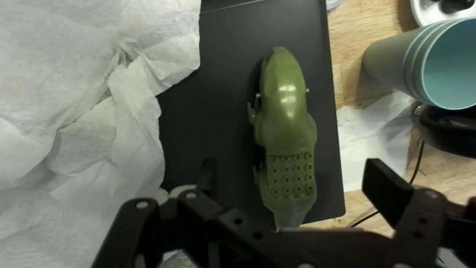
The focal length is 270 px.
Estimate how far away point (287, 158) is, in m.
0.20
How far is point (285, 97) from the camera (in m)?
0.18
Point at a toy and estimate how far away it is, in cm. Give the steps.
Position in the image: (285, 130)
Edge pixels: (254, 140), (316, 134)
Apparent size = sqrt((316 - 254)^2 + (140 - 134)^2) = 62 px
True size ≈ 4.5 cm
Distance from the camera = focal length * true size / apparent size = 270 * 4.5 / 62 = 19.6 cm
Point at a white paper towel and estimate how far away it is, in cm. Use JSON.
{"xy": [374, 127], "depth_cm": 46.1}
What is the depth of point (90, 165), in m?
0.20
